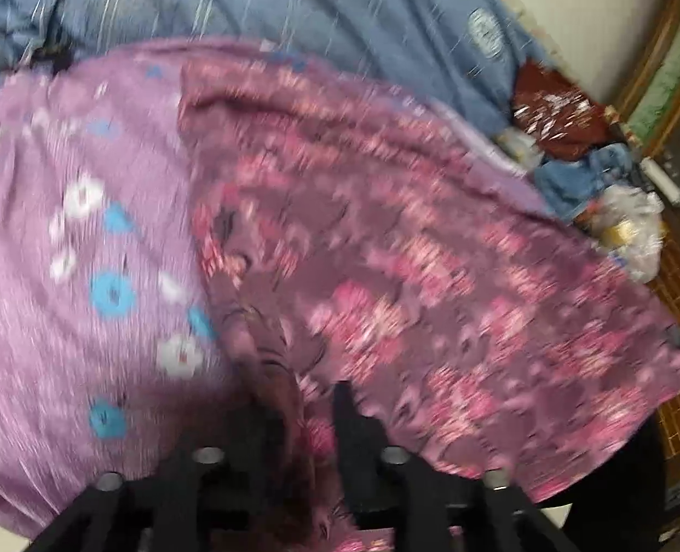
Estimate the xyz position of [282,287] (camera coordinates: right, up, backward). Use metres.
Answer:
(-0.029, -0.006, -0.172)

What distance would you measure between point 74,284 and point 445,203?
1.043 ft

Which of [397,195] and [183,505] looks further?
[397,195]

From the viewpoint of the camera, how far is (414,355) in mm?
205

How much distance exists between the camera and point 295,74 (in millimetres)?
374

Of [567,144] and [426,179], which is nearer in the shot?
[426,179]

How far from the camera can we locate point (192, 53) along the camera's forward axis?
0.351m

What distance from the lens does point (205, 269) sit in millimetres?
155

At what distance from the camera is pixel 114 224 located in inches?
5.38

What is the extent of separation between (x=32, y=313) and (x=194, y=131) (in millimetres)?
167

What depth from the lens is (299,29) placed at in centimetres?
44.7

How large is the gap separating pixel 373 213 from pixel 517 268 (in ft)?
0.650

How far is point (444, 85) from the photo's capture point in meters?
0.617

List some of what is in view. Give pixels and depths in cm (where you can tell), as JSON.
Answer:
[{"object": "plastic bag", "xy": [630, 226]}, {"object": "lilac fleece blanket", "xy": [17, 275], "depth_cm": 10.4}, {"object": "red cloth", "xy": [554, 105], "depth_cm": 66.6}]

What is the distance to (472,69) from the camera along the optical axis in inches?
24.37

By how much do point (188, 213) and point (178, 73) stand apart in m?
0.267

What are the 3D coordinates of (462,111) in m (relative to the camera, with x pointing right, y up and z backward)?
(0.290, 0.380, -0.676)

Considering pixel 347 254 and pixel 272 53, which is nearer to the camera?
pixel 347 254
